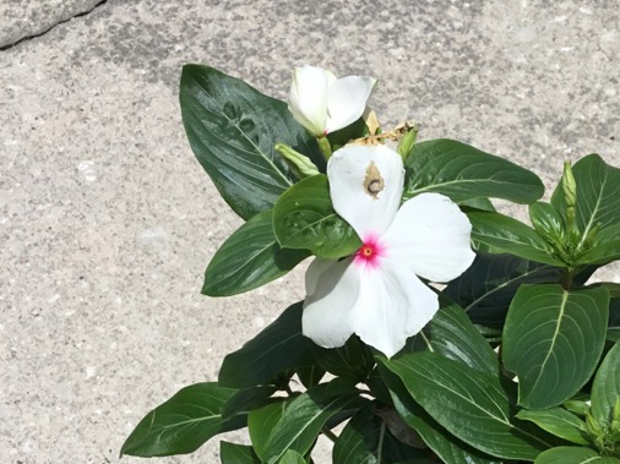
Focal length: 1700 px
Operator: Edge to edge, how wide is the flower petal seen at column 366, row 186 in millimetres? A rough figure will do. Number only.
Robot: 22
